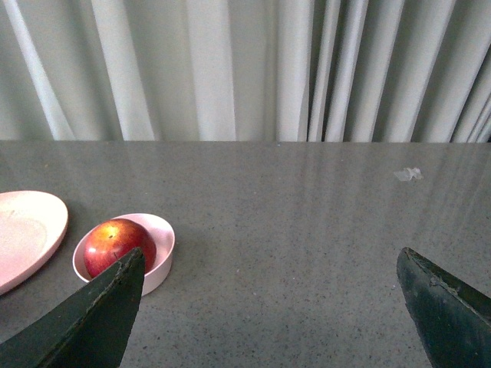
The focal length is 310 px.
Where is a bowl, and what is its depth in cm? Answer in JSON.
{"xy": [156, 225], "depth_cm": 41.4}
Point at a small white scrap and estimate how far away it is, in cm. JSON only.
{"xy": [404, 175], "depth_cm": 59.0}
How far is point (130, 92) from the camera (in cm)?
65.3
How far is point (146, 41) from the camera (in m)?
0.613
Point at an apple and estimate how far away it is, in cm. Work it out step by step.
Pixel: (113, 238)
Edges: (84, 249), (154, 243)
Size in the image = √((154 − 84)² + (249 − 243)²) = 70 px
Actual size ≈ 7.6 cm
Depth = focal length × actual size ÷ size in the image = 310 × 7.6 ÷ 70 = 33.7 cm
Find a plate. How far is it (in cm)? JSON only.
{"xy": [33, 216], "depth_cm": 47.9}
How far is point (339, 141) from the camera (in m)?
0.708
